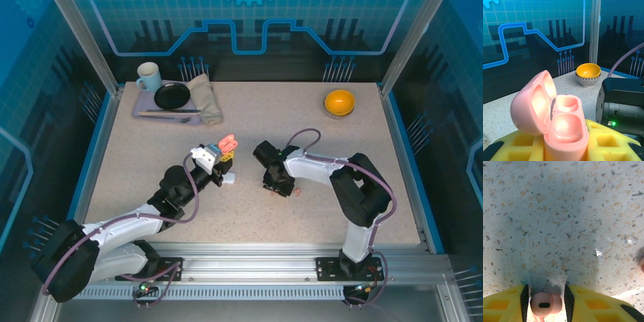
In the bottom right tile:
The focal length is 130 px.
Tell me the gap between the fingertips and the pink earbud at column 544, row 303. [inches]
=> 0.4 in
